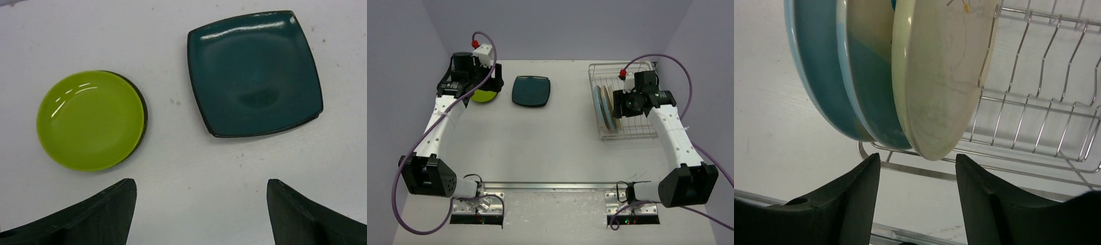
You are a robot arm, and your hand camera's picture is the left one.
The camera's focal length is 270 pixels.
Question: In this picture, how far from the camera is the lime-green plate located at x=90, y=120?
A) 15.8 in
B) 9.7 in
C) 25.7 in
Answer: A)

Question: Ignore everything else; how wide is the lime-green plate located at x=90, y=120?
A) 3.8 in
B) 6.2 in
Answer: B)

